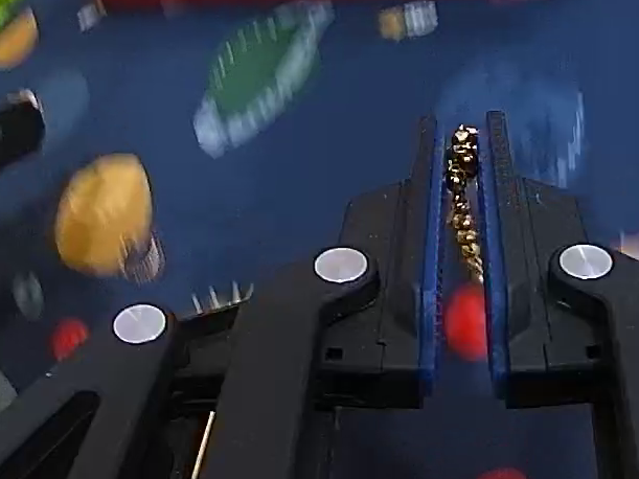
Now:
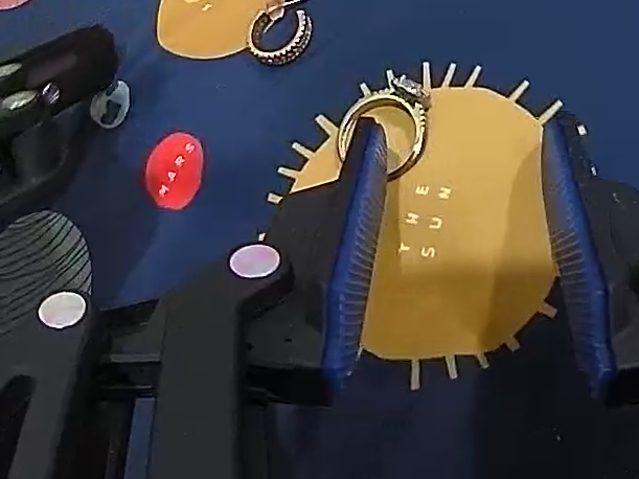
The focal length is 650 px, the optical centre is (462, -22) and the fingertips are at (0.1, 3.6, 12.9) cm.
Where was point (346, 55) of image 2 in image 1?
[185, 280]
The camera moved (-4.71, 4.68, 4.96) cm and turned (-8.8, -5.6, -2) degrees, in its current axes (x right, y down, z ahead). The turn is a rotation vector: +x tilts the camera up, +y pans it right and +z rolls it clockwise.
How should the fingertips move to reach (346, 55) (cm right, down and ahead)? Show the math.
Same point in image 1: (185, 280)
Lens distortion: too large to triangulate
Estimated depth ≈ 15.2 cm
Right of the camera = (x - centre x) * depth / focal length = (346 - 462) * 15.2 / 650 = -2.7 cm
Down from the camera = (y - centre y) * depth / focal length = (55 - (-22)) * 15.2 / 650 = 1.8 cm
From the fingertips = (right, down, depth) - fingertips = (-2.7, 1.8, 15.2) - (0.1, 3.6, 12.9) = (-2.8, -1.8, 2.3) cm
Between the fingers? no
